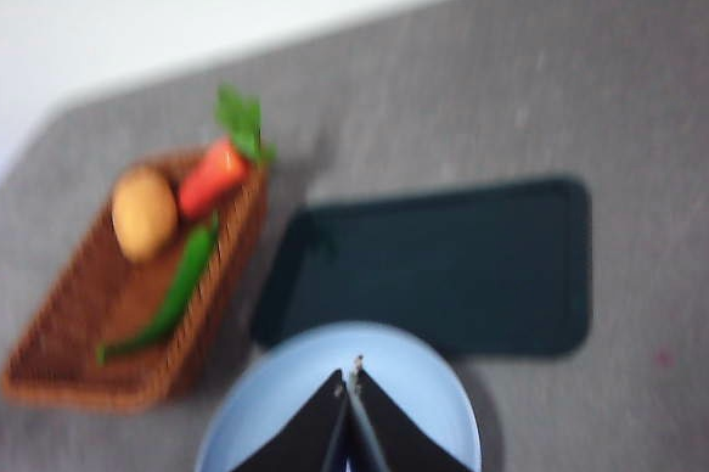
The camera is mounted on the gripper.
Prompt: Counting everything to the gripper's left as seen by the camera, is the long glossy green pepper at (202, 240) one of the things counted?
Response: Yes.

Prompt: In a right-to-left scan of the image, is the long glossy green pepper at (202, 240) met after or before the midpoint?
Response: After.

